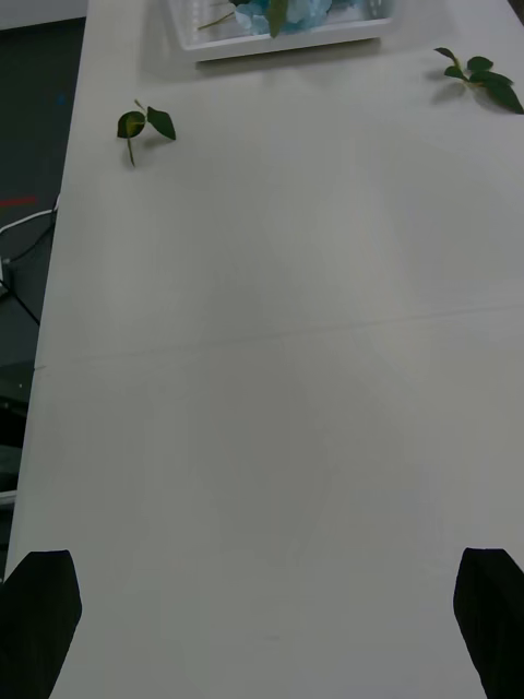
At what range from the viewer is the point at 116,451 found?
0.441 meters

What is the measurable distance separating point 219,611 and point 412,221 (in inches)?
18.62

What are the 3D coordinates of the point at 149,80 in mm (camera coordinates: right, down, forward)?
(-178, -448, 703)

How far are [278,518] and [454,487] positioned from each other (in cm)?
16.5

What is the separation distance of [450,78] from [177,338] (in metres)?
0.564

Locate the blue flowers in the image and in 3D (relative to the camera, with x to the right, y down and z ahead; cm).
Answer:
(288, 13), at (5.0, -52.1, 65.4)

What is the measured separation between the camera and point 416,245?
51.1 centimetres

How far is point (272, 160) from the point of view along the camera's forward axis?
59.6 cm

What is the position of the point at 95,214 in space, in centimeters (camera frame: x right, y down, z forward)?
(-22.1, -18.7, 58.6)

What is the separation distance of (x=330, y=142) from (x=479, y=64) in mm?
264

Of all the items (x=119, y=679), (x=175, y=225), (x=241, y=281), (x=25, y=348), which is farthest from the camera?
(x=25, y=348)

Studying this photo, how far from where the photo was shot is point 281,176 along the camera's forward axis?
58.1cm

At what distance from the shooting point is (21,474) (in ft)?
1.437

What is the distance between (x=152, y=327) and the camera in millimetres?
499

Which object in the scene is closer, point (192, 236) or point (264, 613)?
point (264, 613)

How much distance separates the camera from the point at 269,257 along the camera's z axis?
0.525 m

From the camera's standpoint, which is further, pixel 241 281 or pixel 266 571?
pixel 241 281

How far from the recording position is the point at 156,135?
64.1 cm
